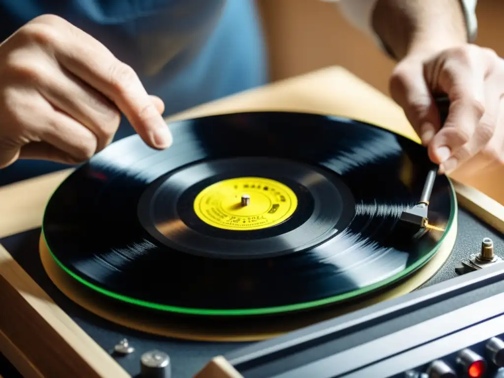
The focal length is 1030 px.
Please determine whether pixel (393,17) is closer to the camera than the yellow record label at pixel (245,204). no
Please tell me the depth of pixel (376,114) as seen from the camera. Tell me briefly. 97.4 centimeters, roughly.
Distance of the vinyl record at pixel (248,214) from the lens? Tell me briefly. It's 76.5 centimeters away.
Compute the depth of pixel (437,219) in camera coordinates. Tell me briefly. 72.0 centimeters or so.
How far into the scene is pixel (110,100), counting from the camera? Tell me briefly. That's 78.1 centimeters.
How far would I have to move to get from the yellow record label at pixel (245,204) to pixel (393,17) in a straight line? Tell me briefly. Just about 33.9 centimeters.
